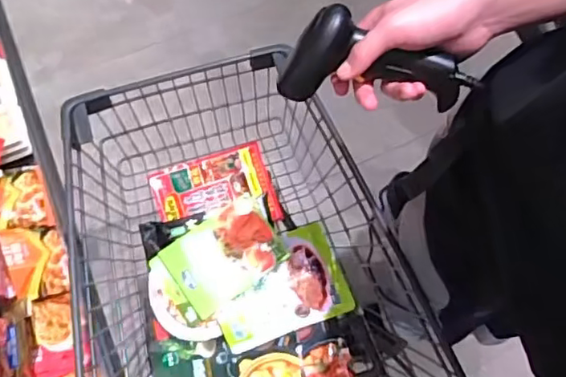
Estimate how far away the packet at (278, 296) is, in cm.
102.2
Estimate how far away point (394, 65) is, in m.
0.491
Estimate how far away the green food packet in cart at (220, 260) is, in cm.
101.5
